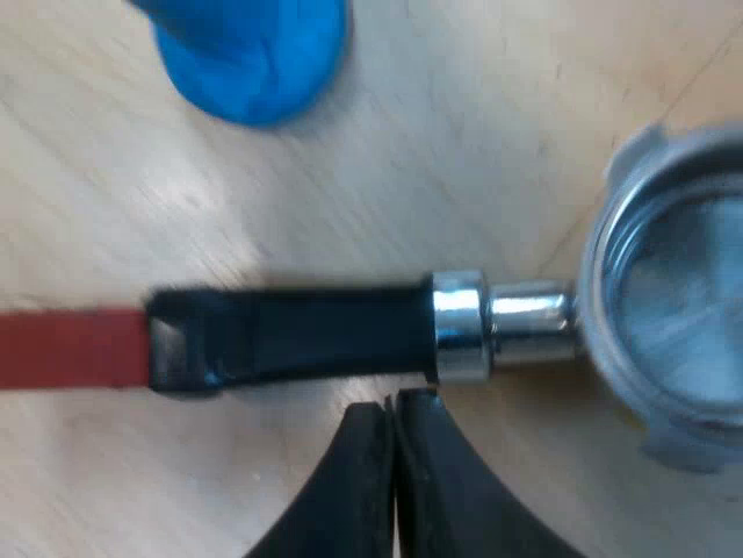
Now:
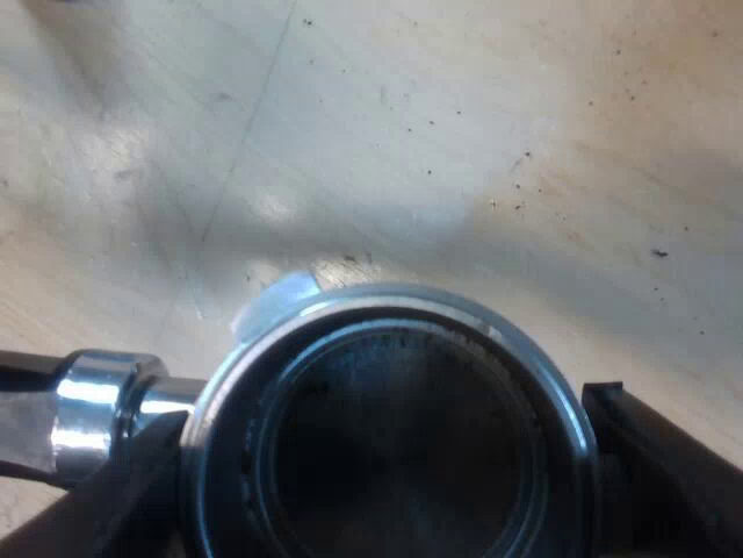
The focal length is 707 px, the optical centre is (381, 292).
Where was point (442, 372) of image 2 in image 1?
moved
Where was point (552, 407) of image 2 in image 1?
on the gripper
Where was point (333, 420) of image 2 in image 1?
moved
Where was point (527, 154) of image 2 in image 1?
out of view
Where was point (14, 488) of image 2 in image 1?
out of view
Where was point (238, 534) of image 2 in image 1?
on the gripper
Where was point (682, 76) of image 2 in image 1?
out of view
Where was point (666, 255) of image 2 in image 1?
out of view
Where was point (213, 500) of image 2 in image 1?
on the gripper
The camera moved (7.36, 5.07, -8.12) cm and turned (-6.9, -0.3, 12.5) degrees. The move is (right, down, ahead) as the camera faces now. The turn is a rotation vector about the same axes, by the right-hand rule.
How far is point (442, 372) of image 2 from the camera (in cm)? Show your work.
In image 1: it moved, so can't triangulate
Depth ~ 11.4 cm
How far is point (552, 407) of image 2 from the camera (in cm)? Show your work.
In image 1: it moves with the camera, so can't triangulate
Depth ~ 10.2 cm
